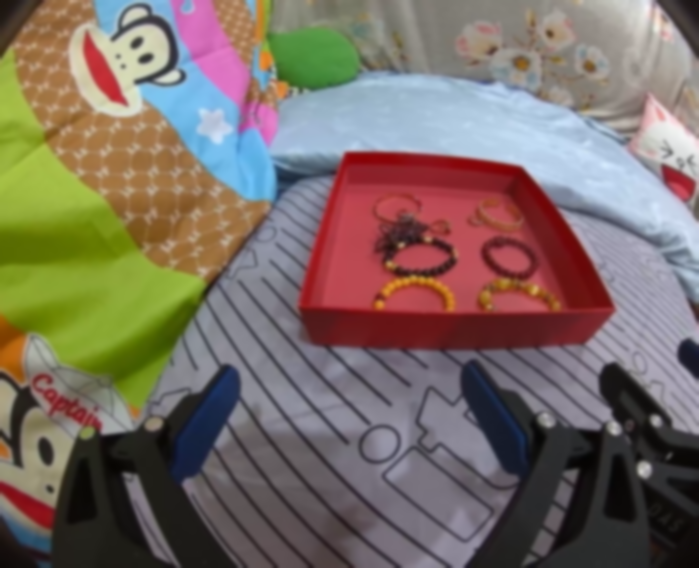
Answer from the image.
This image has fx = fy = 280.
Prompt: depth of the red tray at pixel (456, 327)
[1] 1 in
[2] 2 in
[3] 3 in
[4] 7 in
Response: 4

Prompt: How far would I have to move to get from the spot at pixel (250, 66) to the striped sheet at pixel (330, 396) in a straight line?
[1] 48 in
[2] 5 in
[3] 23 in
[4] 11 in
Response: 3

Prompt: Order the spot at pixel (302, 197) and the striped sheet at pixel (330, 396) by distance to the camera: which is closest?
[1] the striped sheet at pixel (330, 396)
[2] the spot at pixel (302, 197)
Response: 1

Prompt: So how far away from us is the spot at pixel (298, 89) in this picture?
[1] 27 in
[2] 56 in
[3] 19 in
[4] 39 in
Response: 1

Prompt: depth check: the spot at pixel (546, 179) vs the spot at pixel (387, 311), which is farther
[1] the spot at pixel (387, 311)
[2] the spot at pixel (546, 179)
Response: 2

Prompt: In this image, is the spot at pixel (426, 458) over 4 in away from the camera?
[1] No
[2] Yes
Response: 2

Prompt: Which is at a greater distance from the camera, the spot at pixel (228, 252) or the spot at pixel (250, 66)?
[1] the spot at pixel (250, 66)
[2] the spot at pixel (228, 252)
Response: 1

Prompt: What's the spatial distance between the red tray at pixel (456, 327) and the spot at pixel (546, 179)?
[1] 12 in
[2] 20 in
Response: 1

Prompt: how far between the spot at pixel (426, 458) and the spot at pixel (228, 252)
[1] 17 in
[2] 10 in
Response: 2

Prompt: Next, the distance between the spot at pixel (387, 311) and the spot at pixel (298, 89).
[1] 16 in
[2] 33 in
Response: 2

